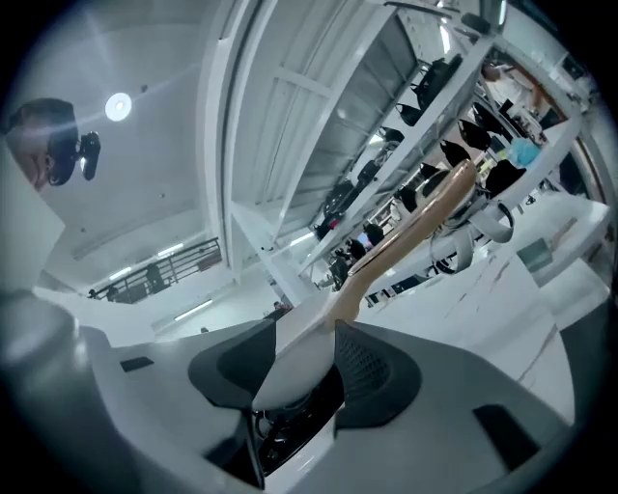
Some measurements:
Prompt: How far off is point [380, 173] from whoever took this picture in m? Leave out the unit.
Response: 0.57

Prompt: How far off is point [208, 171] from whoever took this picture in m? Leave out the unit.
Response: 3.23

Prompt: How far off is point [341, 202] from whoever took this picture in m? Leave out the unit.
Response: 0.85

Prompt: How far off is point [184, 324] from whoever took this picture in m? Leave out the unit.
Response: 3.41

Prompt: How far off is point [183, 253] from whoever took this picture in m? Leave out the unit.
Response: 3.26

